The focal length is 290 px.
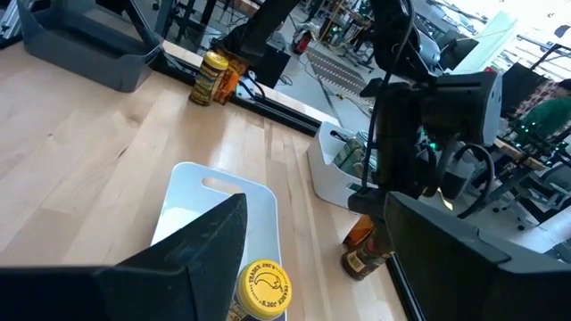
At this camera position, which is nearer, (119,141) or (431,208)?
(431,208)

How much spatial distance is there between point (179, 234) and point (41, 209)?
345 mm

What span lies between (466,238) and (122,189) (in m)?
0.404

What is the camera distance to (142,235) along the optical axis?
1.143 feet

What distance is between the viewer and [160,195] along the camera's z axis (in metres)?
0.403

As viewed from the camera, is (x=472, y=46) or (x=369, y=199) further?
(x=472, y=46)

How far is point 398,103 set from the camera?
0.350 meters

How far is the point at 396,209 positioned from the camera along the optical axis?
0.305ft

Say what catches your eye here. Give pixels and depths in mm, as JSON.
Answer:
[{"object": "jar", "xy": [362, 257], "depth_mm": 452}]

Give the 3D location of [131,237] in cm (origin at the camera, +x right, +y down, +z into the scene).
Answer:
(-18.1, 9.3, 34.0)

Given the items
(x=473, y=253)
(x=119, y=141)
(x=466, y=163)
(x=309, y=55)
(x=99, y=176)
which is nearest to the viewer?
(x=473, y=253)

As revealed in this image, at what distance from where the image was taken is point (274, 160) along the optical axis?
2.011 feet

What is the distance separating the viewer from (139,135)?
0.472 m

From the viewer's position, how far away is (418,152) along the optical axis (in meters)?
0.357

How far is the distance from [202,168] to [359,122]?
11.552ft

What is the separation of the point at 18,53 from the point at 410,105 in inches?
24.14

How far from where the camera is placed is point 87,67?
49.8 centimetres

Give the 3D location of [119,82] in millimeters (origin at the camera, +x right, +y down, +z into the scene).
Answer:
(-295, -137, 516)
